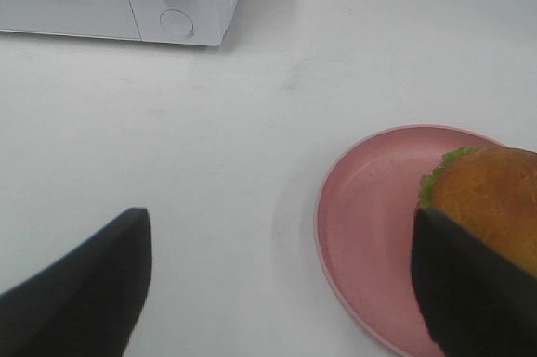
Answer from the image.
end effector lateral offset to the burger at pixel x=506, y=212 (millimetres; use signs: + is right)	138
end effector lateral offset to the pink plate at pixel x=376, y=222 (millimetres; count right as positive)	80
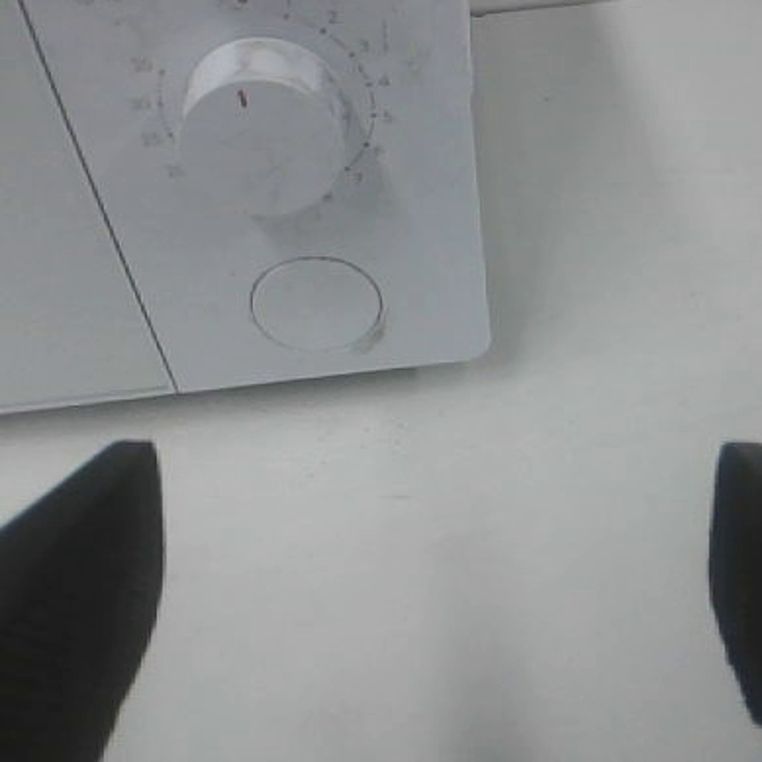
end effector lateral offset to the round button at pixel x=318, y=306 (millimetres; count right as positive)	-30
